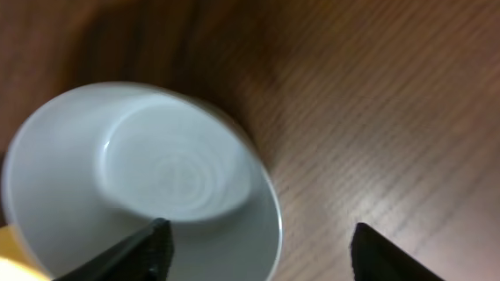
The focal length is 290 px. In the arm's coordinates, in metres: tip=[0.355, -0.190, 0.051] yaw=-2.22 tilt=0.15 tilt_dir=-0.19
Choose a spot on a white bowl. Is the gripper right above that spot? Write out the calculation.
White bowl: at (129, 154)
Where the gripper would land: (267, 168)
Error right in the picture ≈ -0.078 m
Error up in the picture ≈ 0.006 m
Picture right, in the arm's axes = (cos(yaw), sin(yaw)) = (cos(-2.22), sin(-2.22)) = (-0.605, -0.797)
Picture up, in the arm's axes = (-sin(yaw), cos(yaw)) = (0.797, -0.605)
Move = error right × picture right + error up × picture up = -0.078 × (-0.605, -0.797) + 0.006 × (0.797, -0.605) = (0.052, 0.059) m
New position = tip + move = (0.355, -0.190) + (0.052, 0.059) = (0.407, -0.131) m
Distance to move = √(0.052² + 0.059²) = 0.079 m
Lined up (within 0.02 m)? 0.079 ≥ 0.02, so no
